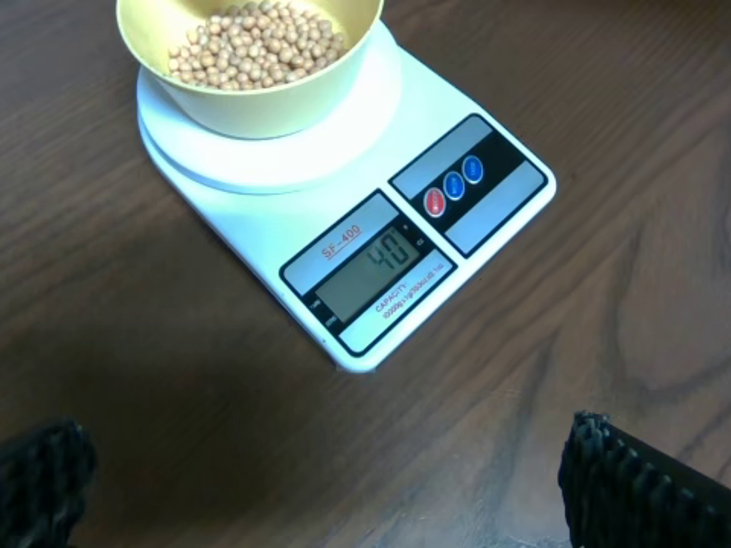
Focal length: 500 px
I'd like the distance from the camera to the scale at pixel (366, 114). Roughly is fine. The camera is 25 cm from the scale at pixel (366, 114).
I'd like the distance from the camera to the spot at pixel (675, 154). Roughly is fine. The camera is 29 cm from the spot at pixel (675, 154).
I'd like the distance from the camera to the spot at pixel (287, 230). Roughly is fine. The camera is 24 cm from the spot at pixel (287, 230).
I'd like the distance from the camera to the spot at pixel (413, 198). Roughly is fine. The camera is 25 cm from the spot at pixel (413, 198).
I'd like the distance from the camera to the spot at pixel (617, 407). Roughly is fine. The camera is 23 cm from the spot at pixel (617, 407).
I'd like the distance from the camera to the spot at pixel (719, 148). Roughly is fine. The camera is 30 cm from the spot at pixel (719, 148).
